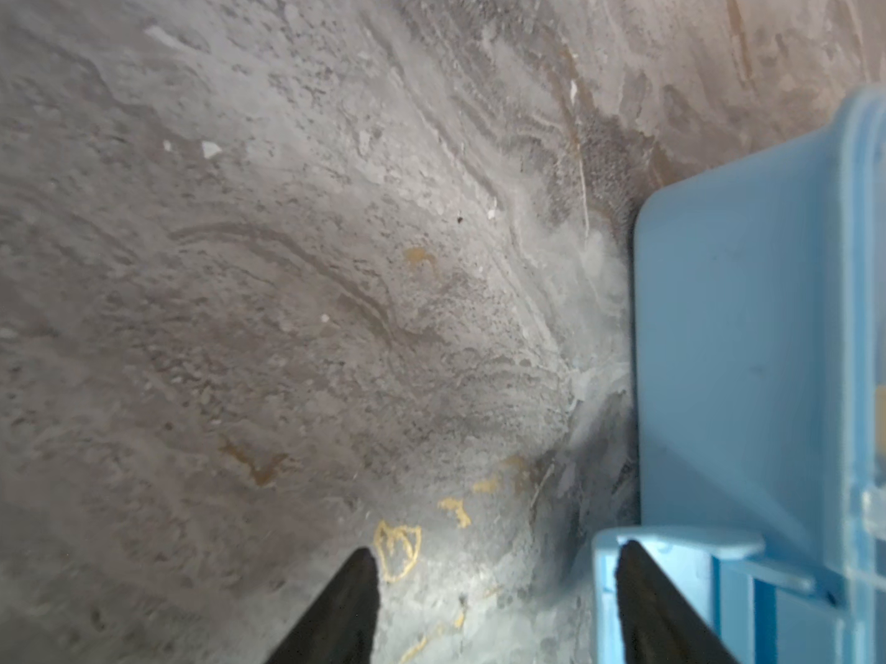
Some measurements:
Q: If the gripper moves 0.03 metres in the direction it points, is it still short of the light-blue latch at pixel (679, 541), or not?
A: No.
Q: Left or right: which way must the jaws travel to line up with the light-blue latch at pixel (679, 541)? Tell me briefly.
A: Going by the photo, right.
